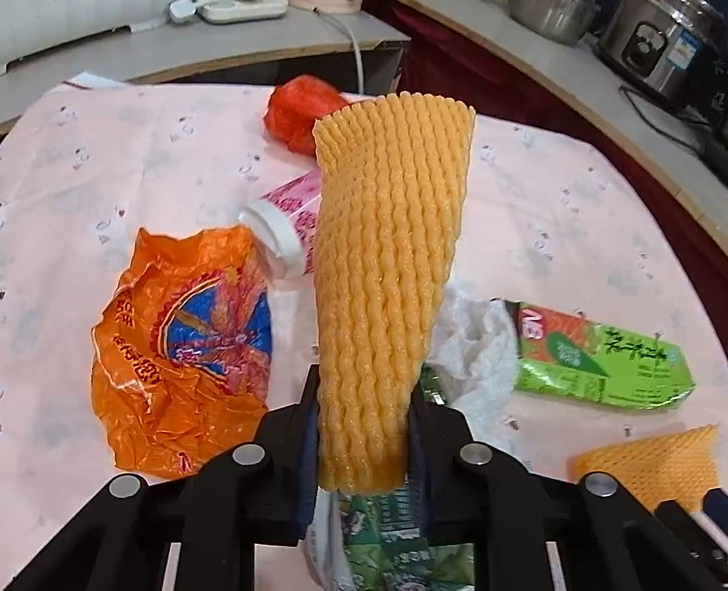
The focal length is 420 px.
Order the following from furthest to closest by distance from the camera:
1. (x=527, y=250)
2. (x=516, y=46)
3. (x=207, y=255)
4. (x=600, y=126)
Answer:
(x=516, y=46)
(x=600, y=126)
(x=527, y=250)
(x=207, y=255)

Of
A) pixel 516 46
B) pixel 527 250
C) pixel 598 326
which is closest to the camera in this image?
pixel 598 326

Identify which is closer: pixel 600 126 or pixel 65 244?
pixel 65 244

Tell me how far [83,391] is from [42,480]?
55 millimetres

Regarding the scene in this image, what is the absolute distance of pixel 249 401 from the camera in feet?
0.588

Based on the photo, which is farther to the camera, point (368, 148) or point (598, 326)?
point (598, 326)

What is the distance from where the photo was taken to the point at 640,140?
1.443 feet

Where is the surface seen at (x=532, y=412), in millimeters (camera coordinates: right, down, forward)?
(98, 69, 221)

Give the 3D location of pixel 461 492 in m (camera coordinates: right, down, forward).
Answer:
(0.019, 0.039, 0.073)

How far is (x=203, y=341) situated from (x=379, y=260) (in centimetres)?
12.0

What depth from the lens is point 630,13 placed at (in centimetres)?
53.4

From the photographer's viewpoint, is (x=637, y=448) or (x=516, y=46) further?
(x=516, y=46)

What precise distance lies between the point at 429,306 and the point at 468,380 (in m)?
0.081

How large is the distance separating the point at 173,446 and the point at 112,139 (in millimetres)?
262

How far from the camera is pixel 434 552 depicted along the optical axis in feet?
0.486

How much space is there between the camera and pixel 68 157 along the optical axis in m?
0.261

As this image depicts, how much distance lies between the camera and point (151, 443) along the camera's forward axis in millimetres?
158

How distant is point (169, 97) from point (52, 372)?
10.82 inches

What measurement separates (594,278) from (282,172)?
0.258 metres

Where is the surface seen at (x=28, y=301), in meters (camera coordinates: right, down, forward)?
(-0.203, 0.008, 0.191)

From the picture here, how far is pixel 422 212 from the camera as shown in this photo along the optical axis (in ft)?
0.384

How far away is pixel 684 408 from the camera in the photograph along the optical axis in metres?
0.241

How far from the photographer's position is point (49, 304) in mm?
194
